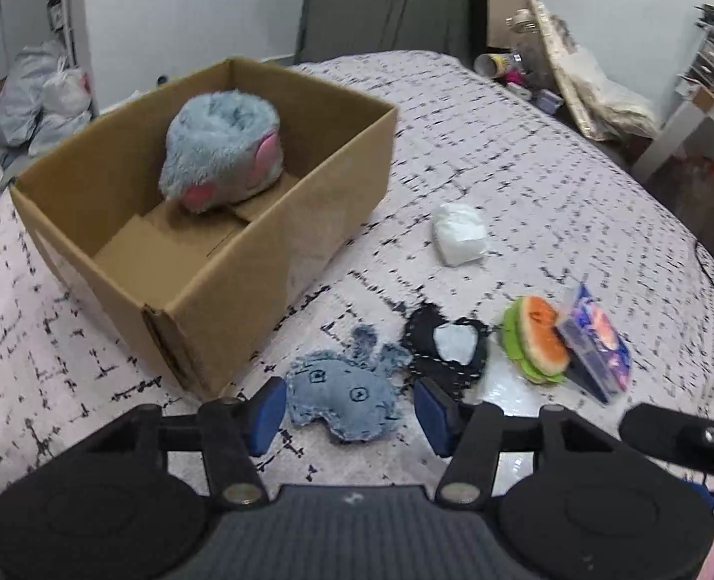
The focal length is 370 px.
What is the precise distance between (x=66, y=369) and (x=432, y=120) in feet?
1.446

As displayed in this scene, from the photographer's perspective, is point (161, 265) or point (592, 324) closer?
point (592, 324)

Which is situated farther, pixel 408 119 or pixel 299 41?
pixel 299 41

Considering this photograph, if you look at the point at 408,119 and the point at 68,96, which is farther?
the point at 68,96

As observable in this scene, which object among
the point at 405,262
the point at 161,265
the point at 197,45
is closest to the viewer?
the point at 161,265

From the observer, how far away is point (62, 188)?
0.170 m

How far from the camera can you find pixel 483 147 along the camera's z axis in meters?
0.400

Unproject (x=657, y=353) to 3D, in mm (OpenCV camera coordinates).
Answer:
(272, 56, 252)

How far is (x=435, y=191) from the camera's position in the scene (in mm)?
325

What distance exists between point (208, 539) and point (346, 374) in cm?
14.6

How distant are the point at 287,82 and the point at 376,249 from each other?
0.145 metres

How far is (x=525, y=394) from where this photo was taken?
0.208m

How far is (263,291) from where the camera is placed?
16.6 centimetres

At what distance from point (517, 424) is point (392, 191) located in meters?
0.254

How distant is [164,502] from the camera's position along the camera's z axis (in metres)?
0.051

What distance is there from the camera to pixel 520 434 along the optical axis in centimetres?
8.7

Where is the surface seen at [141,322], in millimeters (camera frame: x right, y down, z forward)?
(-76, 11, 115)

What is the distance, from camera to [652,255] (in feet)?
1.146

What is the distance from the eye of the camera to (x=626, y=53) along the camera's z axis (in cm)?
64.5

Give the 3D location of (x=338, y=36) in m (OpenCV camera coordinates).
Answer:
(-0.073, -1.043, 1.274)

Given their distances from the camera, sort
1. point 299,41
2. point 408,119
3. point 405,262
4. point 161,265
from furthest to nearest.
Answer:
1. point 299,41
2. point 408,119
3. point 405,262
4. point 161,265

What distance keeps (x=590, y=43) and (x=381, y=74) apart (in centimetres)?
75.9

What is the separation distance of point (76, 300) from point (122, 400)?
0.089 meters
